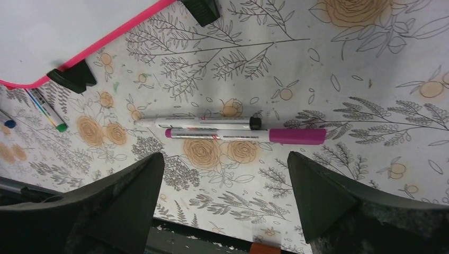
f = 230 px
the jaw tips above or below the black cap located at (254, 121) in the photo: Below.
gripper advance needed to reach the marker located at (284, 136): 0.030 metres.
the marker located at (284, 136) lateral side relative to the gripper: Right.
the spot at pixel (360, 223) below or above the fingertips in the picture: Below.
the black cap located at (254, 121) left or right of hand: Right.
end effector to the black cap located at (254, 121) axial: 0.042 metres.
